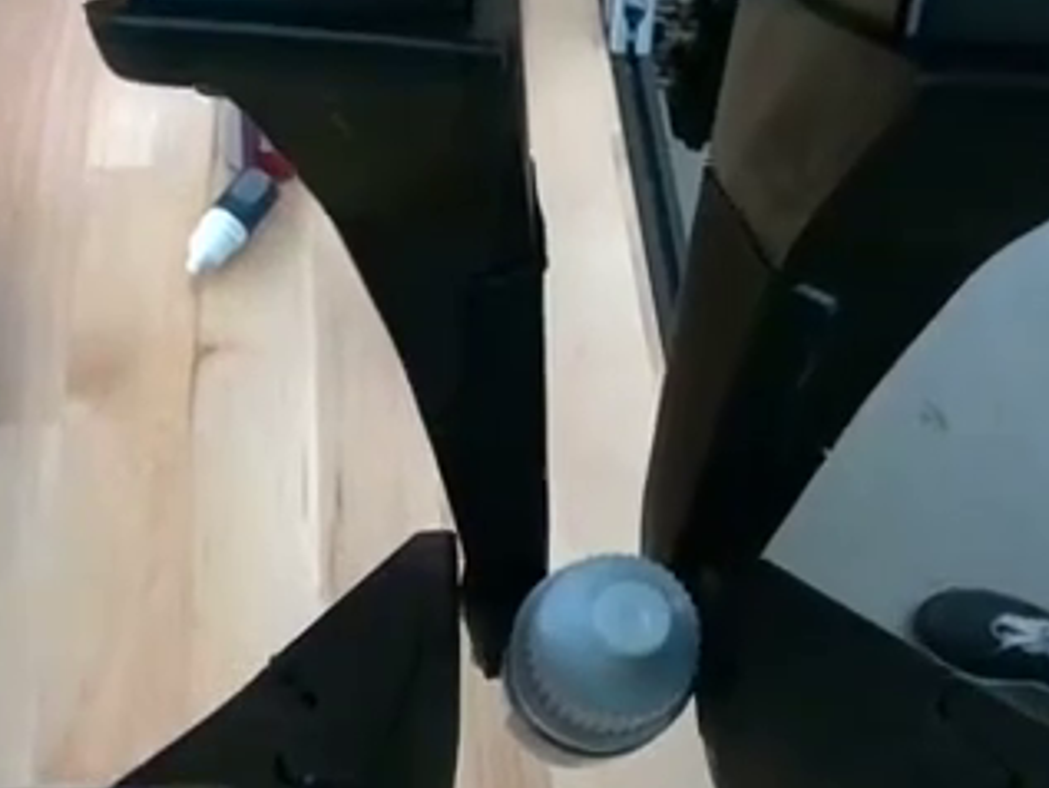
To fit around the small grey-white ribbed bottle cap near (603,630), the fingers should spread 0.6in.
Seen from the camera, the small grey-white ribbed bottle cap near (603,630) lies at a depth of 3.5in.
